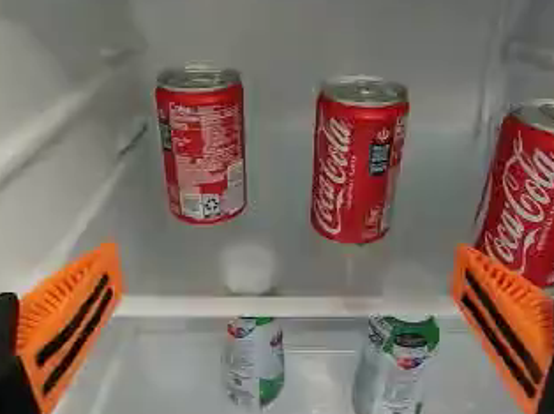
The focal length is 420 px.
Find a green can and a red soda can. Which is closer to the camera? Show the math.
Green can: at (401, 346), depth ≈ 29.8 cm
Red soda can: at (196, 96), depth ≈ 26.0 cm
Comparison: 26.0 < 29.8
Answer: red soda can
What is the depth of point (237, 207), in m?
0.309
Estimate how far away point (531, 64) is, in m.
0.401
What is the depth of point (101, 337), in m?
0.359
